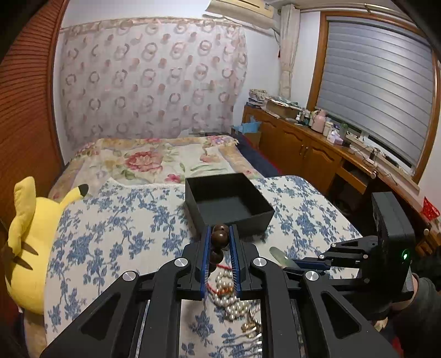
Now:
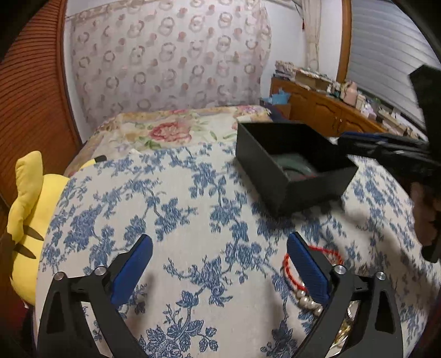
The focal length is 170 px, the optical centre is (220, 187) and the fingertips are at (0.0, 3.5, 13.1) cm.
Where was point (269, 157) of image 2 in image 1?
[197, 210]
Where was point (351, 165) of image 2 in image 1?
[270, 210]
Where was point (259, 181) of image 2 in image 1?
[195, 222]
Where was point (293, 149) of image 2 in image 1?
[233, 193]
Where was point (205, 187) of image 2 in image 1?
[161, 225]
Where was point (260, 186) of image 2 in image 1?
[196, 225]
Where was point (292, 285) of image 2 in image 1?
[211, 291]
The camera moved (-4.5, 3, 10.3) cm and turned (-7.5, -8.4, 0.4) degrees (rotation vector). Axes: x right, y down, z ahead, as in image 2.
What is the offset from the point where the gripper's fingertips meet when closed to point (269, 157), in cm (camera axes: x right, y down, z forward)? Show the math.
In image 1: (197, 210)
Lens distortion: small
With the camera's turn undone = (197, 210) rotated by (7.5, 8.4, -0.4) degrees = (222, 188)
Shift in x = 222 - 269 = -47 px
Pixels from centre = 222 - 220 = 2 px
Depth = (focal length * move right - pixels from centre * move ahead) / shift = (170 * (-4.5) - 2 * 10.3) / (-47) = (-765 - 20.6) / (-47) = -785.6 / (-47) = 16.7 cm
Right of the camera: about 5.0 cm
Down from the camera: about -3.0 cm
From the fingertips = (right, down, depth) - fingertips = (5.0, -3.0, 16.7) - (0.0, 3.5, 13.1) = (5.0, -6.5, 3.6) cm
Between the fingers? no
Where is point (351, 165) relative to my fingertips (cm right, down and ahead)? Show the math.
In image 1: (270, 210)
Lens distortion: too large to triangulate
Estimated depth: about 17.9 cm
Right of the camera: about 17.7 cm
Down from the camera: about -3.0 cm
From the fingertips = (right, down, depth) - fingertips = (17.7, -3.0, 17.9) - (0.0, 3.5, 13.1) = (17.7, -6.5, 4.8) cm
Between the fingers? no
